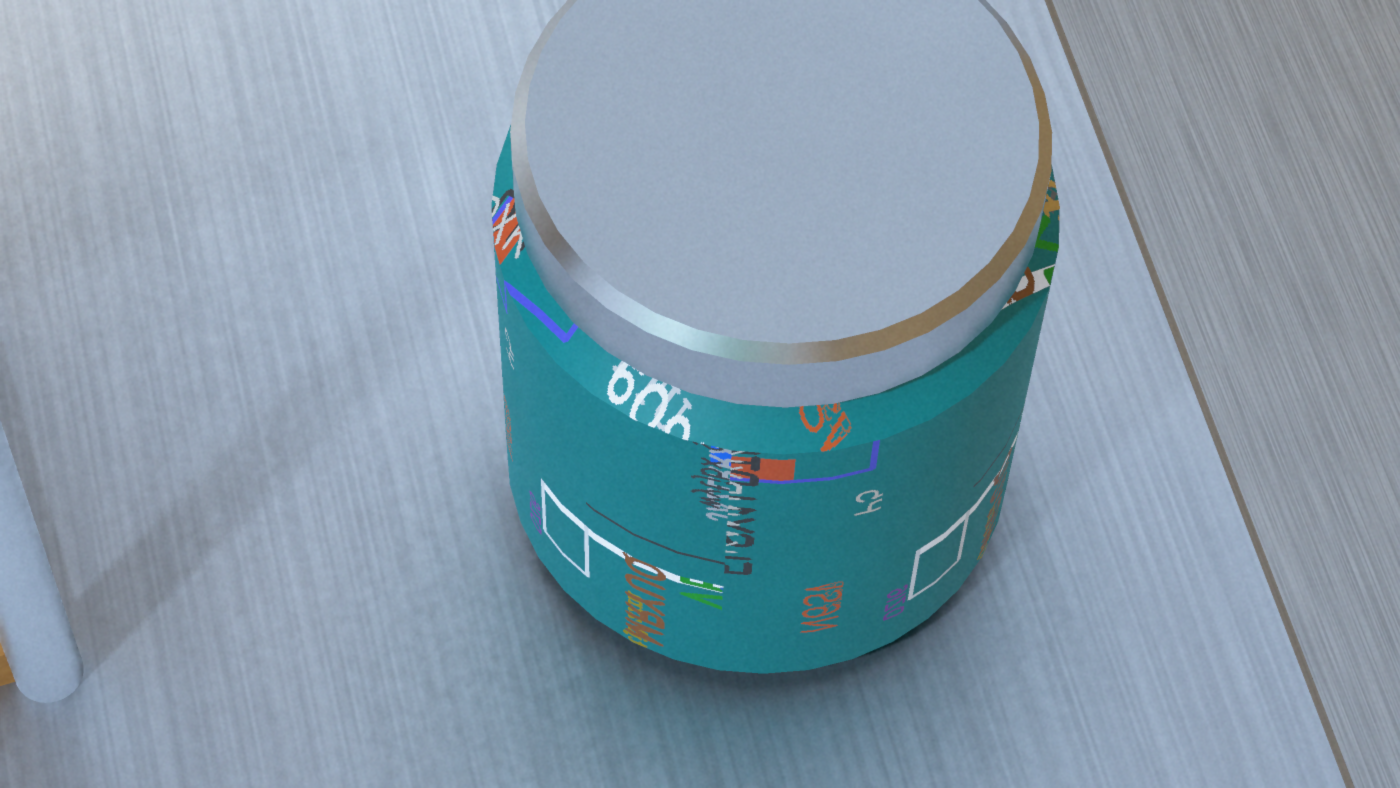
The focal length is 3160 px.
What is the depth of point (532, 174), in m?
0.419
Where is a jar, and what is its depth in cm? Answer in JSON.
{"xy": [769, 313], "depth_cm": 40.9}
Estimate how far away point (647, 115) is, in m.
0.425
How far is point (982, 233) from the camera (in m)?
0.416
